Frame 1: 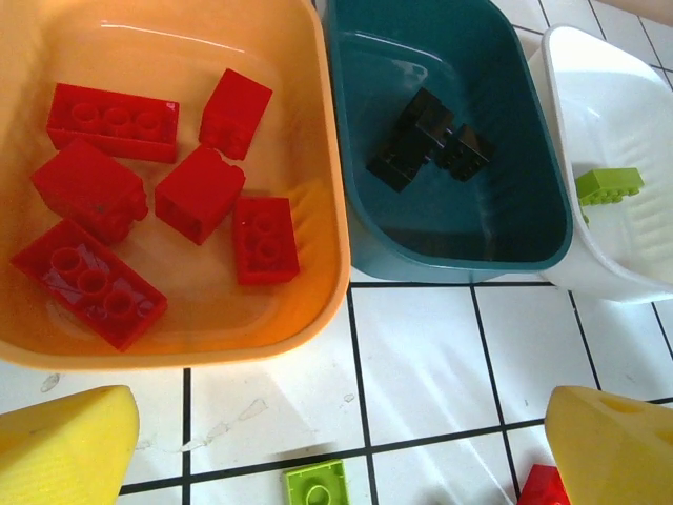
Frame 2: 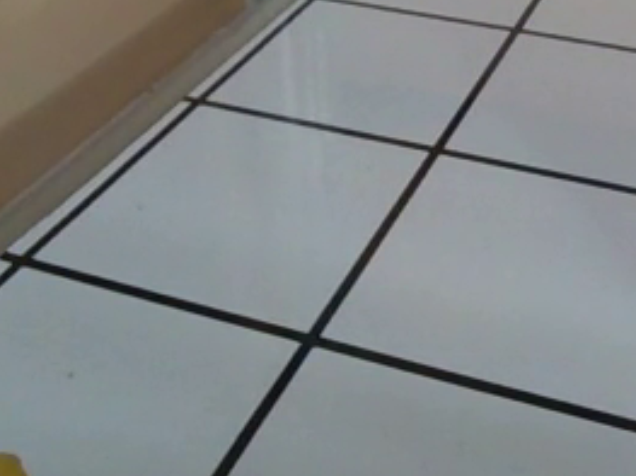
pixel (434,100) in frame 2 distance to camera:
37.2 cm.
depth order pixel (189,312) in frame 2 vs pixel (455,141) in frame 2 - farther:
Pixel (455,141) in frame 2.
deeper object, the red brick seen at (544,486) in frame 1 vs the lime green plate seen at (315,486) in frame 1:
The red brick.
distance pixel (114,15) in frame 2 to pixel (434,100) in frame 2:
16.7 cm.
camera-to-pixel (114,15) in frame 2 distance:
45.4 cm.
